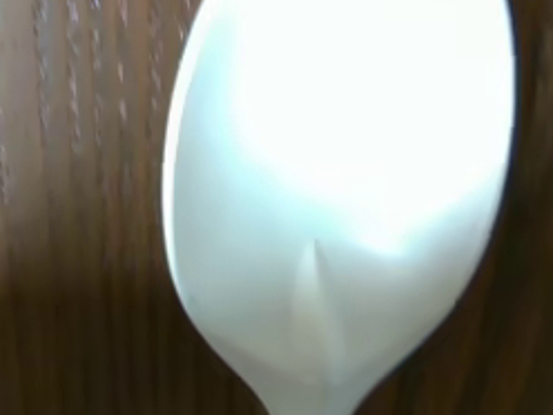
How far away does the spot at 233,306 sit from the point where this was shot (inches)? Digits only. Answer: 3.7
Let me know the depth of the spot at 246,188. (in inches) Digits only. Answer: 3.5
So how far away from us is the spot at 398,351 in this picture (inches)? Digits only. Answer: 3.9
What is the depth value of the spot at 36,349 (inches)? Digits only. Answer: 3.8
How far away does the spot at 491,398 sit from the point where this was shot (inches)? Digits only. Answer: 4.4
How far off is the spot at 181,259 from whoever took this picture (inches)? Digits only. Answer: 3.5
Please compute the straight-line distance between the spot at 398,351 and the spot at 36,349. (in inches) Digits only. Answer: 2.0
